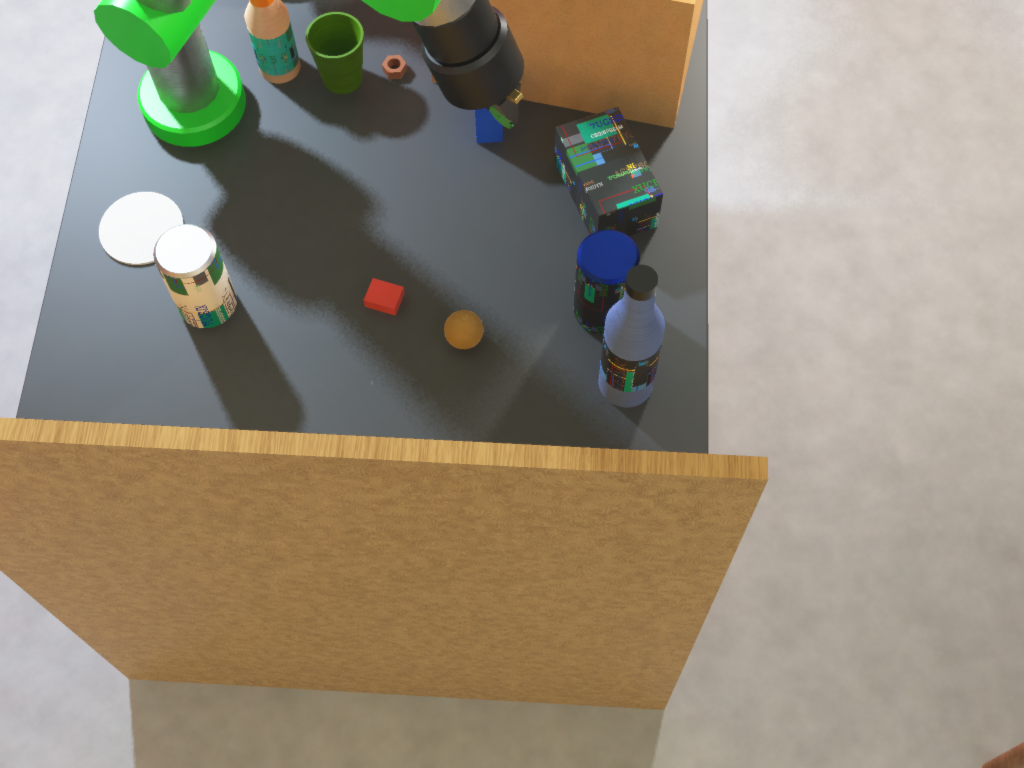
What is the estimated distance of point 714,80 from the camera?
2398mm

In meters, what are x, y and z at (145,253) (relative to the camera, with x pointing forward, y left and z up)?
(1.557, 0.420, 0.150)

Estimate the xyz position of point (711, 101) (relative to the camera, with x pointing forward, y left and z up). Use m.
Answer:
(2.379, -0.349, 0.495)

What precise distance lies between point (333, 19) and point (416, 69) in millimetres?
120

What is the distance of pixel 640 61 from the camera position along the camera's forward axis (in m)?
1.532

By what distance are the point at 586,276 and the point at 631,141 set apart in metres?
0.215

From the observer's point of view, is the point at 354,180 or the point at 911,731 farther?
the point at 911,731

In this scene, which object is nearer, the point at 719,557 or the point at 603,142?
the point at 719,557

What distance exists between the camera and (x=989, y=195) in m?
2.292

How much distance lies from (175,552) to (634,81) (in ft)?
2.408

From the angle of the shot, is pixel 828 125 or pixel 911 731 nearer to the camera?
pixel 911 731

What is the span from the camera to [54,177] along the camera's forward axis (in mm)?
2326

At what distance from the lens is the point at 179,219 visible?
1.576 meters

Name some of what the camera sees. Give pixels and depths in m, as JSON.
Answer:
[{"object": "box", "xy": [607, 174], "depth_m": 1.519}, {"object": "cup", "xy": [337, 42], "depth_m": 1.641}]

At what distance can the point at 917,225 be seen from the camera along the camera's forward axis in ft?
7.444

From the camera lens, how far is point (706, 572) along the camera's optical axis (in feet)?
4.390

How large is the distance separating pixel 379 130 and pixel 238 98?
170 mm

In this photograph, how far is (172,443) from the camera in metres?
1.122
